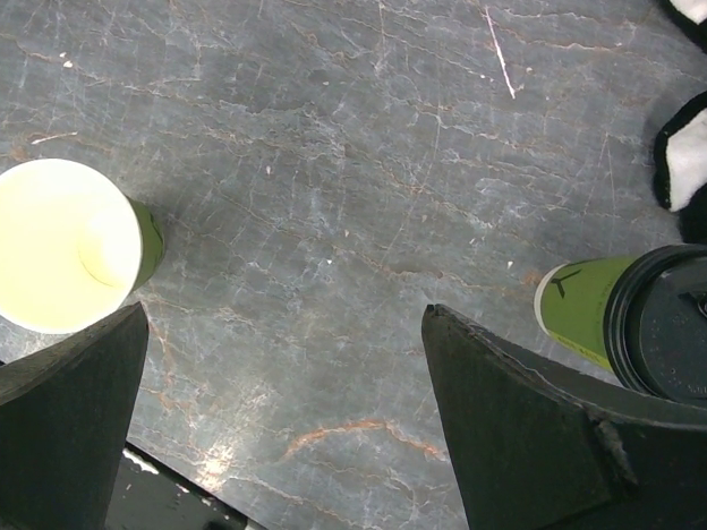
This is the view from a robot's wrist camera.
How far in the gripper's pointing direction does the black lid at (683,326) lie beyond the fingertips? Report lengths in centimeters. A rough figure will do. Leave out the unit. 5
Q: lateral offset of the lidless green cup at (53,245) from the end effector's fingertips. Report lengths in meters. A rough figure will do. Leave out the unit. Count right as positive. -0.12
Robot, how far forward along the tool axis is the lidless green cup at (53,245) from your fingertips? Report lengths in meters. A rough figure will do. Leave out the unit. 0.09
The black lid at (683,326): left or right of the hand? right
